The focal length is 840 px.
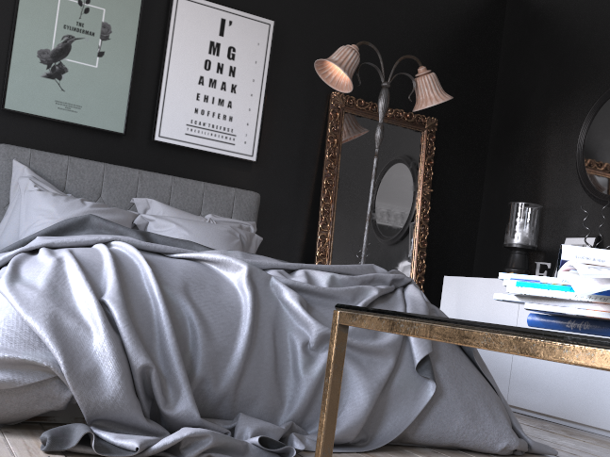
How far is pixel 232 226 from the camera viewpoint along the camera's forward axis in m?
5.62

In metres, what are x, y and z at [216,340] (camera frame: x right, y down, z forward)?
(-0.33, 0.42, 3.16)

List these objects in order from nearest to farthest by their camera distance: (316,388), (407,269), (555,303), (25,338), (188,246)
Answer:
1. (555,303)
2. (25,338)
3. (316,388)
4. (188,246)
5. (407,269)

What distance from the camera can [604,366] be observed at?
0.88 metres

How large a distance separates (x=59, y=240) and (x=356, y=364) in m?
1.28

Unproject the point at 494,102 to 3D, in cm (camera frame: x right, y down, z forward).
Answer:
(164, -109, 724)

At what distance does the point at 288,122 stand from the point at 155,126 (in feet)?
3.39

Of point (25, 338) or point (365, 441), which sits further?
point (365, 441)

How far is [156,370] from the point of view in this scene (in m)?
2.89

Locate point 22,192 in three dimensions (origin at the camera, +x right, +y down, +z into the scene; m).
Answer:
(-1.73, -0.21, 5.28)

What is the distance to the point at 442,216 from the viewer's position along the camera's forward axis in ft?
23.0

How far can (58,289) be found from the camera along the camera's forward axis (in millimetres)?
3023

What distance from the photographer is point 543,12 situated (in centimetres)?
683

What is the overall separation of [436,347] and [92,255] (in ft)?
4.88

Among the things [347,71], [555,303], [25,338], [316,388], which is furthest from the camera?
[347,71]

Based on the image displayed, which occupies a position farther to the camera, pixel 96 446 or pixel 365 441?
pixel 365 441

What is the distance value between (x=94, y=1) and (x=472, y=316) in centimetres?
337

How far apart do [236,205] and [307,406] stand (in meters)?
2.97

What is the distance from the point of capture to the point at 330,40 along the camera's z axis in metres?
6.58

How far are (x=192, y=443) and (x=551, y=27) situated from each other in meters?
5.20

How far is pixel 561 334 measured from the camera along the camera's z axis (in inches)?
37.5

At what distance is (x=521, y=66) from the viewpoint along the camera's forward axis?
22.9 ft

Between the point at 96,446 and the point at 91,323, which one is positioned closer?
the point at 96,446
